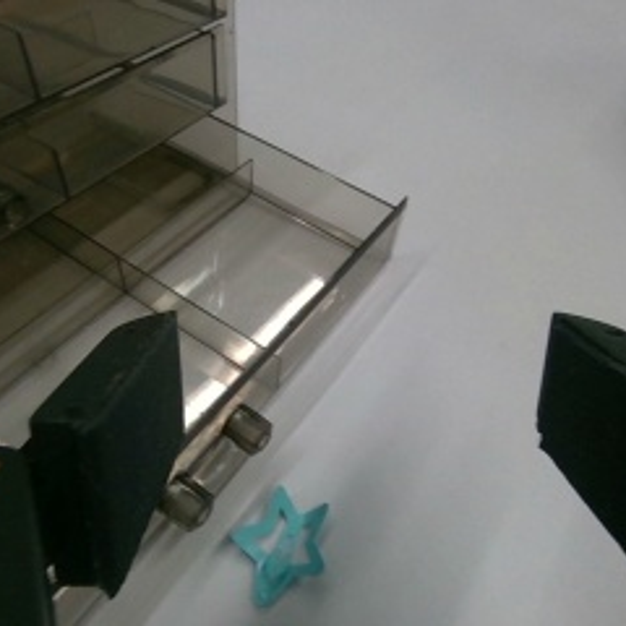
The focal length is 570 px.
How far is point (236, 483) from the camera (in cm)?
16.2
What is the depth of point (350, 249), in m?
0.227
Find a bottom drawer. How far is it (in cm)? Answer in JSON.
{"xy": [283, 262], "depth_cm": 21.8}
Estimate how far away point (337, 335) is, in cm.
20.0
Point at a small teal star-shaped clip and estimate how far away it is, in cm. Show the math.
Location: (283, 546)
Edges: (251, 562), (326, 511)
Size in pixels = √((326 − 251)² + (562 − 511)²) = 91 px
Actual size ≈ 2.4 cm
Depth = focal length × actual size / size in pixels = 570 × 2.4 / 91 = 15.0 cm
